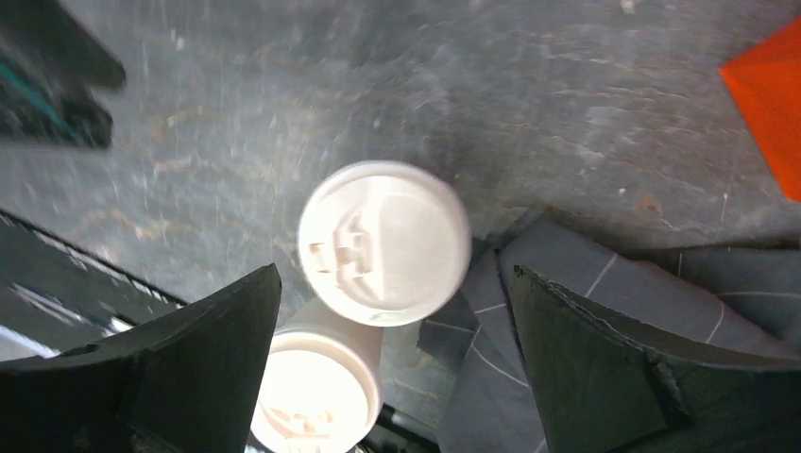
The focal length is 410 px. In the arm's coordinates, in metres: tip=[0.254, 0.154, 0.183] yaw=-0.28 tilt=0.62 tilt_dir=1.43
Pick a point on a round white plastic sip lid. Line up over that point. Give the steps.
Round white plastic sip lid: at (384, 226)
Spot straight below the gripper: (406, 231)
Offset right in the image ≈ -0.011 m
Offset up in the image ≈ 0.002 m
Image right, in the arm's axes = (cos(yaw), sin(yaw)) = (cos(-0.28), sin(-0.28)) = (0.961, -0.276)
Image up, in the arm's axes = (-sin(yaw), cos(yaw)) = (0.276, 0.961)
Move = offset right × image right + offset up × image up = -0.011 × (0.961, -0.276) + 0.002 × (0.276, 0.961) = (-0.010, 0.005) m
New position = tip + move = (0.254, 0.154) + (-0.010, 0.005) = (0.244, 0.159) m
Length of the move = √((-0.010)² + 0.005²) = 0.011 m
Lined up before the move (within 0.02 m)? 0.011 < 0.02, so yes
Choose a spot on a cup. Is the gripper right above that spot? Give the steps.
Cup: at (318, 405)
Spot straight below the gripper: (406, 231)
Offset right in the image ≈ -0.053 m
Offset up in the image ≈ -0.112 m
Image right, in the arm's axes = (cos(yaw), sin(yaw)) = (cos(-0.28), sin(-0.28)) = (0.961, -0.276)
Image up, in the arm's axes = (-sin(yaw), cos(yaw)) = (0.276, 0.961)
Move = offset right × image right + offset up × image up = -0.053 × (0.961, -0.276) + (-0.112) × (0.276, 0.961) = (-0.082, -0.093) m
New position = tip + move = (0.254, 0.154) + (-0.082, -0.093) = (0.172, 0.061) m
Length of the move = √((-0.082)² + (-0.093)²) = 0.124 m
Lined up (within 0.02 m)? 0.124 ≥ 0.02, so no
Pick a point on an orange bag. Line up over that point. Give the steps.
Orange bag: at (760, 75)
Spot straight below the gripper: (406, 231)
Offset right in the image ≈ 0.210 m
Offset up in the image ≈ 0.080 m
Image right, in the arm's axes = (cos(yaw), sin(yaw)) = (cos(-0.28), sin(-0.28)) = (0.961, -0.276)
Image up, in the arm's axes = (-sin(yaw), cos(yaw)) = (0.276, 0.961)
Move = offset right × image right + offset up × image up = 0.210 × (0.961, -0.276) + 0.080 × (0.276, 0.961) = (0.224, 0.019) m
New position = tip + move = (0.254, 0.154) + (0.224, 0.019) = (0.478, 0.173) m
Length of the move = √(0.224² + 0.019²) = 0.225 m
Lined up before the move (within 0.02 m)? 0.225 ≥ 0.02, so no
